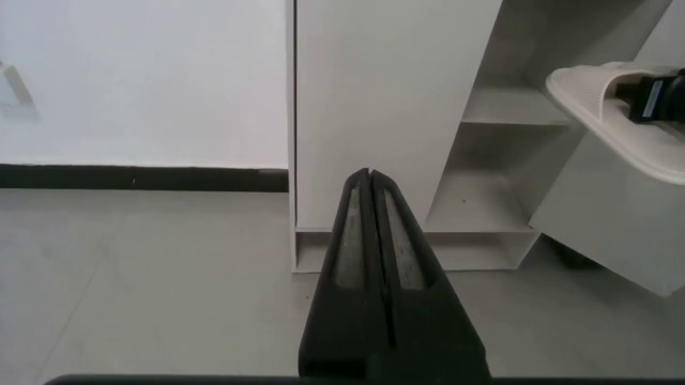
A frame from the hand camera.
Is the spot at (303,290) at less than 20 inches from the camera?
Nope.
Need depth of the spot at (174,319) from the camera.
29 inches from the camera.
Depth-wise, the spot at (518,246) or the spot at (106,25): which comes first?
The spot at (106,25) is nearer.
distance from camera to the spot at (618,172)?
Somewhere near 24 inches.
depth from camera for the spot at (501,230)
About 31 inches from the camera.
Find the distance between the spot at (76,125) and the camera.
32 inches, roughly.
